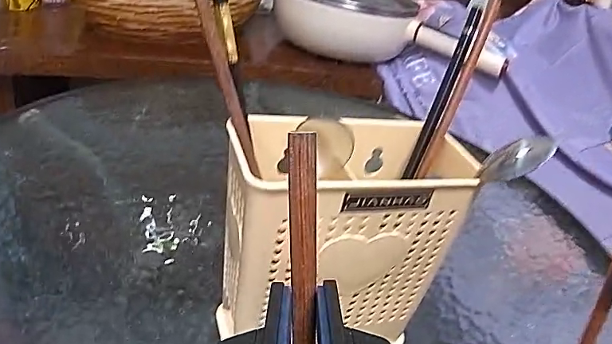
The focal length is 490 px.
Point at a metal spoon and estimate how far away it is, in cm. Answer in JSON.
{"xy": [519, 156], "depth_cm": 24.9}
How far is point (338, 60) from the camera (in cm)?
89.6
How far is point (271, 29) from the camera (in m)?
1.012
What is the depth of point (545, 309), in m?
0.413
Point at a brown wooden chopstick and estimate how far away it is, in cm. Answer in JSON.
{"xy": [304, 208], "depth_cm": 11.6}
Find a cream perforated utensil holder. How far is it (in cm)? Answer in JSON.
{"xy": [355, 240], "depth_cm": 26.3}
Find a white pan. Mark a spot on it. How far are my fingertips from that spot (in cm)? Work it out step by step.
Where the fingertips would meet: at (304, 296), depth: about 13.1 cm
White pan: at (347, 17), depth: about 81.1 cm
Ahead = object depth - fingertip depth = 81.1 - 13.1 = 68.0 cm
Right of the fingertips: about 7.3 cm
Down from the fingertips: about -29.7 cm
Total distance = sqrt(ahead^2 + right^2 + down^2) = sqrt(68.0^2 + 7.3^2 + (-29.7)^2) = 74.6 cm
